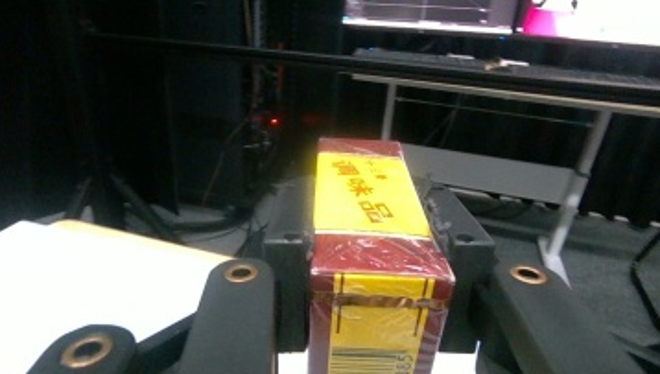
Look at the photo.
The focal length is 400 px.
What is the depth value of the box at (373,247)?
around 0.07 m
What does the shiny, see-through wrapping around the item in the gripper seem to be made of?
clear plastic film
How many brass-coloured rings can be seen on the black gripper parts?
There are three brass-coloured rings.
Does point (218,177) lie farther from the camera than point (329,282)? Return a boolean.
true
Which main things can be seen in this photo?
A red and yellow box held in a black gripper, a white surface, a desk with pale legs, and parts of lit screens.
